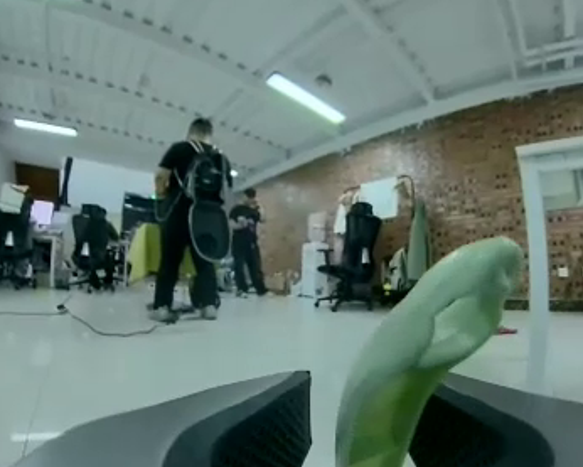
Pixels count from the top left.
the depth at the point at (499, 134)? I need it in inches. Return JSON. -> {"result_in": 84.2}
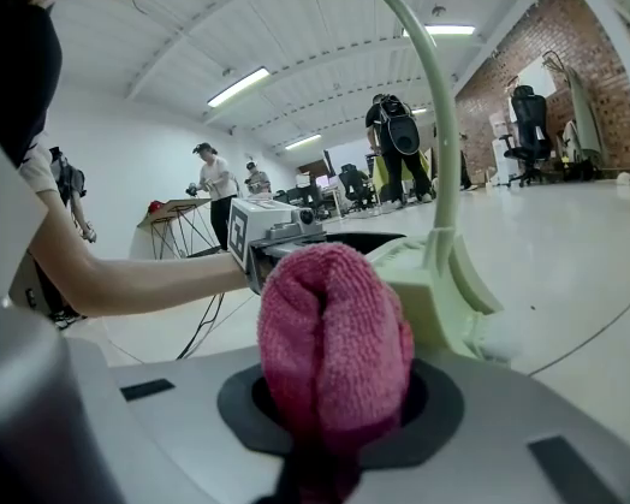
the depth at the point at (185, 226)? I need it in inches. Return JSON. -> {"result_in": 108.3}
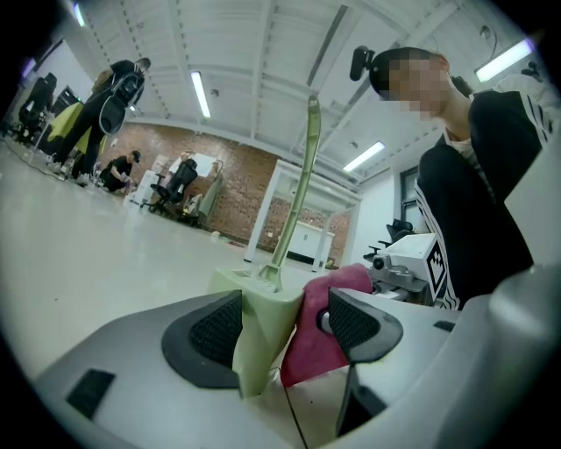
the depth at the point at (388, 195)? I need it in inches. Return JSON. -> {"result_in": 103.2}
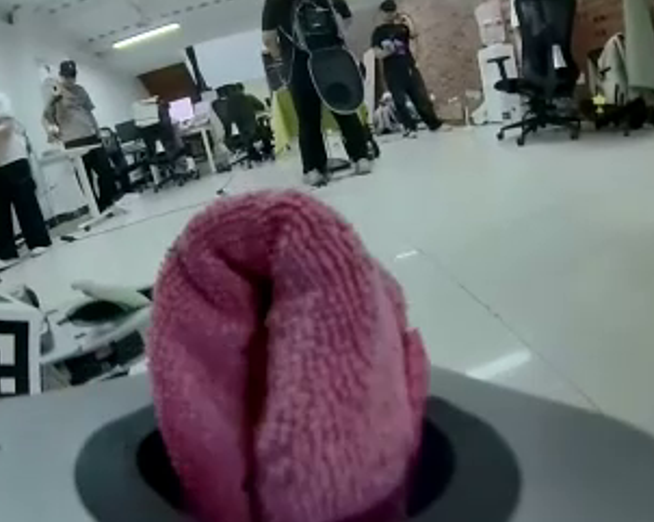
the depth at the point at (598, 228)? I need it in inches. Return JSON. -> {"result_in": 34.3}
